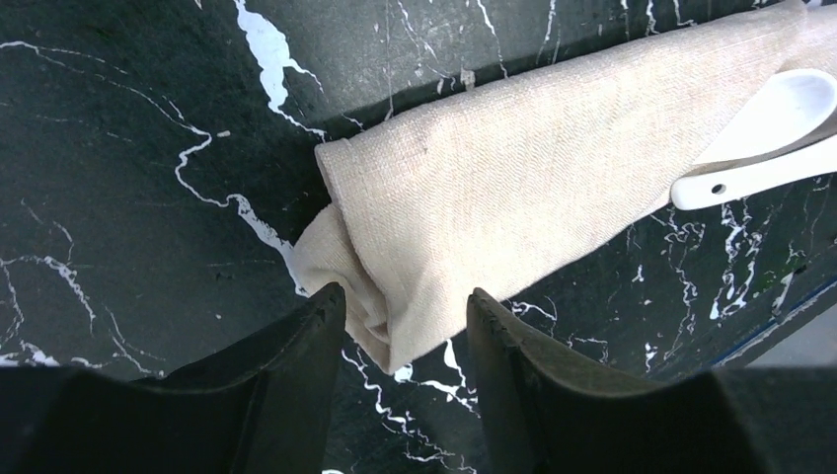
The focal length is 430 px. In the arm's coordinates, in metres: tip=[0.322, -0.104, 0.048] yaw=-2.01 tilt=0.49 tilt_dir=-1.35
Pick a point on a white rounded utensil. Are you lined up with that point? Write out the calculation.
White rounded utensil: pixel (792, 104)
Where the gripper would land: (402, 289)
Error right in the image: about 0.181 m
Error up in the image: about 0.047 m
Image right, in the arm's axes = (cos(yaw), sin(yaw)) = (cos(-2.01), sin(-2.01)) = (-0.425, -0.905)
Image up, in the arm's axes = (-sin(yaw), cos(yaw)) = (0.905, -0.425)
Move = error right * image right + error up * image up = 0.181 * (-0.425, -0.905) + 0.047 * (0.905, -0.425) = (-0.034, -0.184) m
Goal = tip + move = (0.322, -0.104) + (-0.034, -0.184) = (0.288, -0.288) m
Distance to move = sqrt((-0.034)^2 + (-0.184)^2) = 0.187 m
Lined up (within 0.02 m)? 0.187 >= 0.02, so no
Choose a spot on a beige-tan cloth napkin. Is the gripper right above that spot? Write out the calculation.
Beige-tan cloth napkin: pixel (490, 185)
Where the gripper would land: (402, 289)
Error right in the image: about 0.037 m
Error up in the image: about 0.030 m
Image right, in the arm's axes = (cos(yaw), sin(yaw)) = (cos(-2.01), sin(-2.01)) = (-0.425, -0.905)
Image up, in the arm's axes = (-sin(yaw), cos(yaw)) = (0.905, -0.425)
Move = error right * image right + error up * image up = 0.037 * (-0.425, -0.905) + 0.030 * (0.905, -0.425) = (0.011, -0.046) m
Goal = tip + move = (0.322, -0.104) + (0.011, -0.046) = (0.333, -0.150) m
Distance to move = sqrt(0.011^2 + (-0.046)^2) = 0.047 m
Lined up (within 0.02 m)? 0.047 >= 0.02, so no
